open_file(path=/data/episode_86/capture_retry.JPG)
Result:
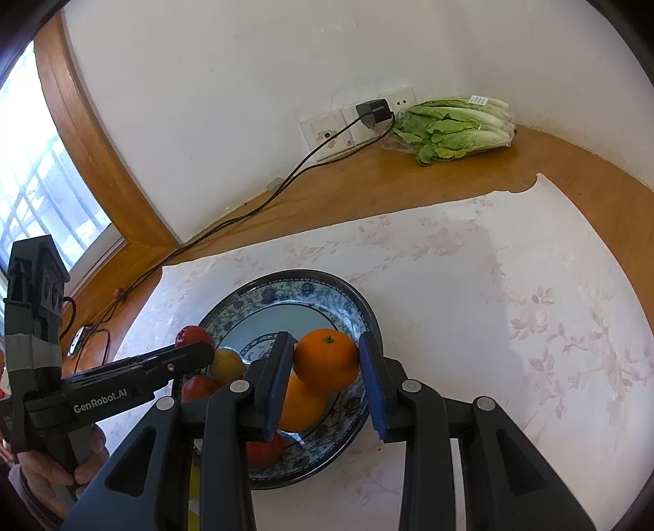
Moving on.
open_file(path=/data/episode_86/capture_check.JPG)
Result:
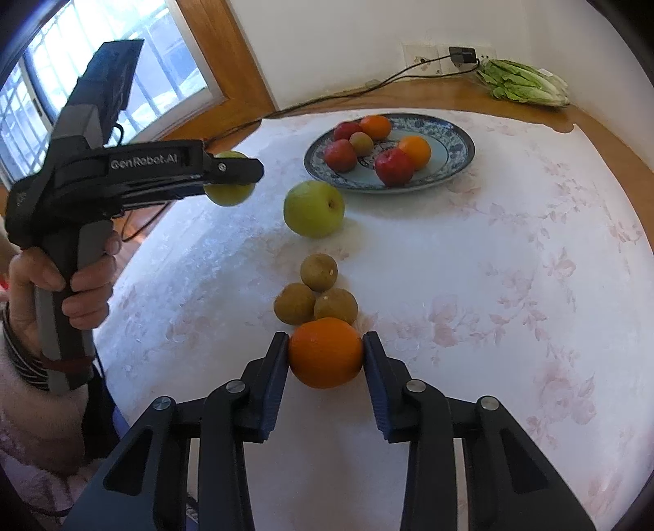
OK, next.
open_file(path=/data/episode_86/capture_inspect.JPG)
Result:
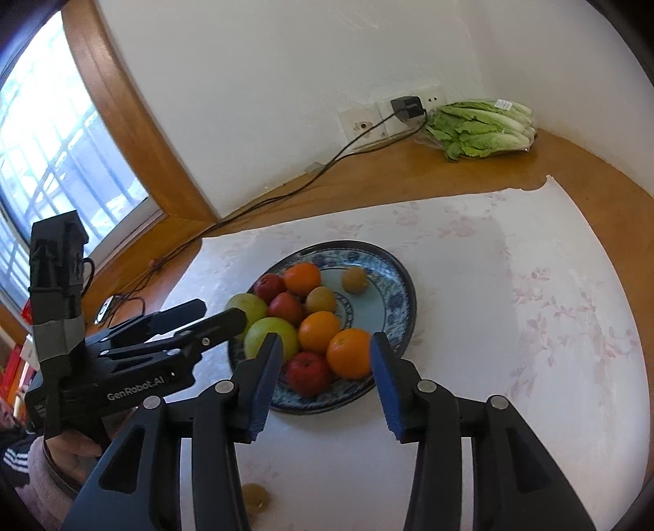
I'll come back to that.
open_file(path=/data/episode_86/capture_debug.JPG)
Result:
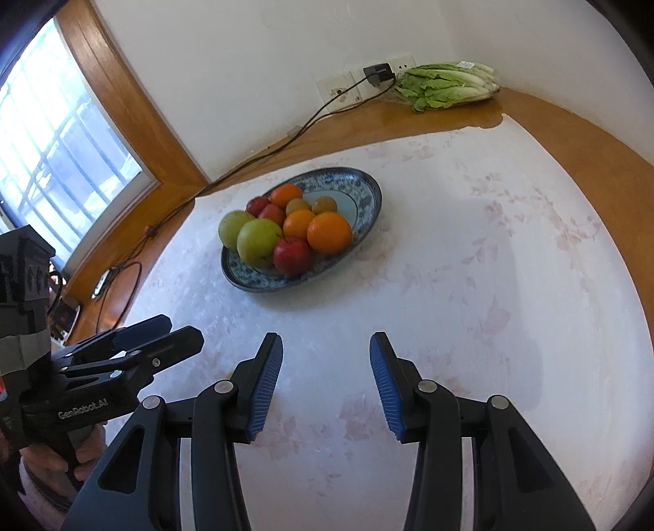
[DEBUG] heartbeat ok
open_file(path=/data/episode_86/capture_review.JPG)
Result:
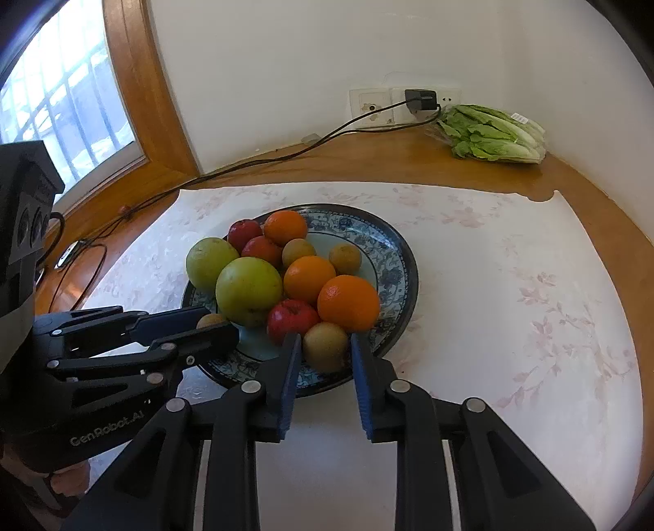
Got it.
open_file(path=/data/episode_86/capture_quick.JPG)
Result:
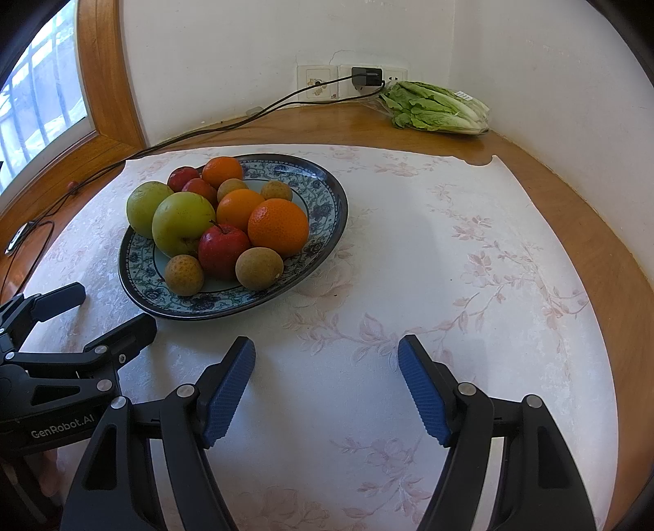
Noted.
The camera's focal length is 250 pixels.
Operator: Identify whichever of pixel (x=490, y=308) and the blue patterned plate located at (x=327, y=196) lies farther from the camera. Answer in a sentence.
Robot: Between the blue patterned plate located at (x=327, y=196) and pixel (x=490, y=308), the one that lies farther from the camera is the blue patterned plate located at (x=327, y=196).
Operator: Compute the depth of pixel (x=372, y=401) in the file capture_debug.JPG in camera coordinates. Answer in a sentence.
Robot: Pixel (x=372, y=401) in the file capture_debug.JPG lies at roughly 134 mm from the camera.
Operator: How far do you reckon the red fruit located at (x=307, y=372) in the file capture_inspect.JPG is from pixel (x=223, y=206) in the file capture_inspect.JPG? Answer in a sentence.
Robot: Pixel (x=223, y=206) in the file capture_inspect.JPG lies at a distance from the red fruit located at (x=307, y=372) in the file capture_inspect.JPG of about 471 mm.
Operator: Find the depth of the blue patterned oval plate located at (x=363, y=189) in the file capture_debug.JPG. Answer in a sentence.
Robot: The range from the camera to the blue patterned oval plate located at (x=363, y=189) in the file capture_debug.JPG is 243 mm.
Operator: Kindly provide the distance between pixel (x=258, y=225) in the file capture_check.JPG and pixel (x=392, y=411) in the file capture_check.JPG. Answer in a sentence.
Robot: Pixel (x=258, y=225) in the file capture_check.JPG and pixel (x=392, y=411) in the file capture_check.JPG sit about 202 mm from each other.
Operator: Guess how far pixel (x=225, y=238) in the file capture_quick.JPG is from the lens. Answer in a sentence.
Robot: By my estimate, pixel (x=225, y=238) in the file capture_quick.JPG is 129 mm from the camera.
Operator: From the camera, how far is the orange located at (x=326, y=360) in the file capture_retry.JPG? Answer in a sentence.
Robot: The camera is separated from the orange located at (x=326, y=360) in the file capture_retry.JPG by 114 mm.
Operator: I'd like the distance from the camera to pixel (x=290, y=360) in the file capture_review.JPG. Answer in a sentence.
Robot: Looking through the camera, pixel (x=290, y=360) in the file capture_review.JPG is about 97 mm away.
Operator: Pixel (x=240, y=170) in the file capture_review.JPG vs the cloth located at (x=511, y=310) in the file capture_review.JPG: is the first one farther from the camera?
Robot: Yes
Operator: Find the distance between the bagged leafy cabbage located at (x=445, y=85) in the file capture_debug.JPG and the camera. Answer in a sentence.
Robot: Along the camera's viewing axis, the bagged leafy cabbage located at (x=445, y=85) in the file capture_debug.JPG is 322 mm out.
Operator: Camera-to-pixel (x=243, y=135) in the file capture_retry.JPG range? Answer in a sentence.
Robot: The camera is separated from pixel (x=243, y=135) in the file capture_retry.JPG by 401 mm.
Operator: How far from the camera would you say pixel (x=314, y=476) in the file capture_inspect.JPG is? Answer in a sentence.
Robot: Pixel (x=314, y=476) in the file capture_inspect.JPG appears at a camera distance of 135 mm.
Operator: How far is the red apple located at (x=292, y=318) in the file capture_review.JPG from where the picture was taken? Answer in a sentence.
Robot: The distance between the camera and the red apple located at (x=292, y=318) in the file capture_review.JPG comes out to 135 mm.
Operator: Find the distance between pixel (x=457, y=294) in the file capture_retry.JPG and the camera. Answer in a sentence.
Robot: The z-distance from the camera to pixel (x=457, y=294) in the file capture_retry.JPG is 163 mm.
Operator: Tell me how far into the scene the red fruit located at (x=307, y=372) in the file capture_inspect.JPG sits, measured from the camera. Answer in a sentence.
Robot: The distance from the camera to the red fruit located at (x=307, y=372) in the file capture_inspect.JPG is 161 mm.
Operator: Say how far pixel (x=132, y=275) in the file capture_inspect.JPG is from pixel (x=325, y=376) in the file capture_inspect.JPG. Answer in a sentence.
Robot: The estimated distance from pixel (x=325, y=376) in the file capture_inspect.JPG to pixel (x=132, y=275) in the file capture_inspect.JPG is 642 mm.
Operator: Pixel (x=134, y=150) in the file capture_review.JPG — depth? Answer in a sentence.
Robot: Along the camera's viewing axis, pixel (x=134, y=150) in the file capture_review.JPG is 427 mm out.
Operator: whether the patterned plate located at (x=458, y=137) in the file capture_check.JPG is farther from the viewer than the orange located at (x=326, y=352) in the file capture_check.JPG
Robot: Yes
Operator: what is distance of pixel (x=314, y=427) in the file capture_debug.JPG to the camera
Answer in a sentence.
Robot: From the lens, pixel (x=314, y=427) in the file capture_debug.JPG is about 136 mm away.
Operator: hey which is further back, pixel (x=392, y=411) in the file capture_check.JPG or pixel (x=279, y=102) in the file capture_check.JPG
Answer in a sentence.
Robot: Comparing pixel (x=392, y=411) in the file capture_check.JPG with pixel (x=279, y=102) in the file capture_check.JPG, the object at greater depth is pixel (x=279, y=102) in the file capture_check.JPG.
